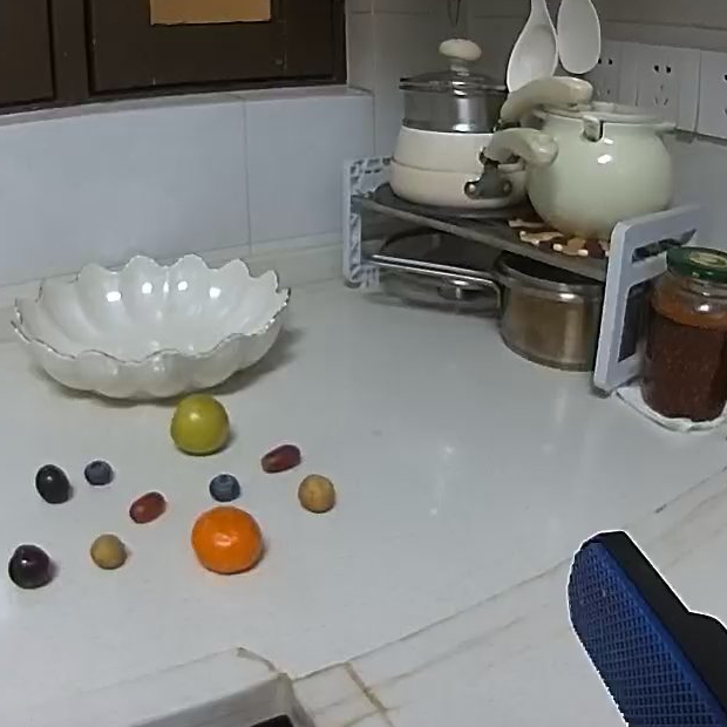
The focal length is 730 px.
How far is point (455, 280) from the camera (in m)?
0.807
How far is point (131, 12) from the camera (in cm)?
82.9
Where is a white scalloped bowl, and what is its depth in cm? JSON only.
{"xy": [154, 328], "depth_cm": 81.5}
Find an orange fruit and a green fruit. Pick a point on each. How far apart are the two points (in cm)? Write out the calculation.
Orange fruit: pixel (225, 541), depth ≈ 44.2 cm
Green fruit: pixel (199, 425), depth ≈ 56.9 cm
Difference in the image plane ≈ 6.4 cm
Depth difference = 56.9 − 44.2 = 12.7 cm
Straight-line distance = √(difference in the image plane² + depth difference²) = √(6.4² + 12.7²) = 14.2 cm
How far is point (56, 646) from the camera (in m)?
0.386
